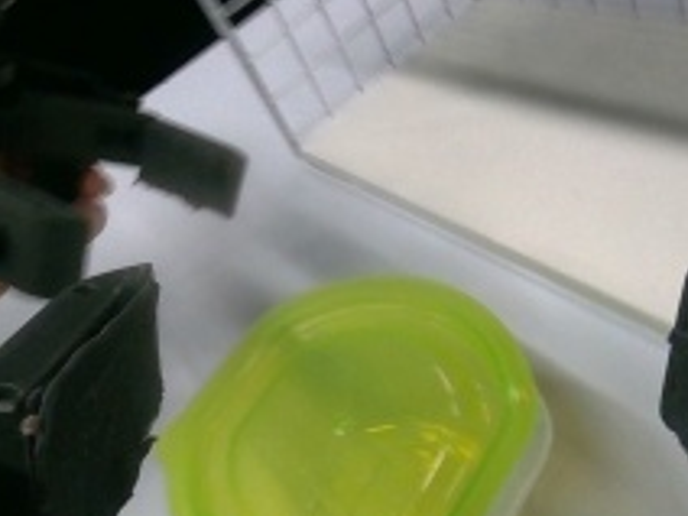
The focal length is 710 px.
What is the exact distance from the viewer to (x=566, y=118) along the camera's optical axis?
316mm

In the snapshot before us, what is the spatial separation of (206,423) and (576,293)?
5.74 inches

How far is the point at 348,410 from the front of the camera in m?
0.204

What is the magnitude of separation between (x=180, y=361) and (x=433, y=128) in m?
0.167

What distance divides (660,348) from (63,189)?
21.5 cm

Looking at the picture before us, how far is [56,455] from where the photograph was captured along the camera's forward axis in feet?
0.220

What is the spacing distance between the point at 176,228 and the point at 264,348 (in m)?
0.214

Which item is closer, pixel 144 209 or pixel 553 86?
pixel 553 86

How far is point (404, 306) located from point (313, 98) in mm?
271

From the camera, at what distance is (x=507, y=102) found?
0.343 meters

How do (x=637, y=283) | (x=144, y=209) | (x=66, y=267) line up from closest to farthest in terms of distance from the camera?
(x=66, y=267), (x=637, y=283), (x=144, y=209)

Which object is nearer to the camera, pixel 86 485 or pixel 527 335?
pixel 86 485

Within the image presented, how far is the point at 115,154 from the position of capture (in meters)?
0.249

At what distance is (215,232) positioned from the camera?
39.4cm

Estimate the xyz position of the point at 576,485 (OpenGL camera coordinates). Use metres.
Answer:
(0.072, -0.071, -0.216)

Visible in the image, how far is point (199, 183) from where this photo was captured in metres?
0.252

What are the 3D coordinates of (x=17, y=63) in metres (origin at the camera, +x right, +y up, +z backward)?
(-0.115, 0.069, -0.250)

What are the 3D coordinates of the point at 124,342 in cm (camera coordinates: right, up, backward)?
(-2.6, -1.0, -8.2)

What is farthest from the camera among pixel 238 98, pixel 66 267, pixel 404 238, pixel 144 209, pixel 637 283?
pixel 238 98

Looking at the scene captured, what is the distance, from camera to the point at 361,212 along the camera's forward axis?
0.353 metres

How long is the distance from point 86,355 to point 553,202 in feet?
0.787

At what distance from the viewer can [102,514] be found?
0.077m
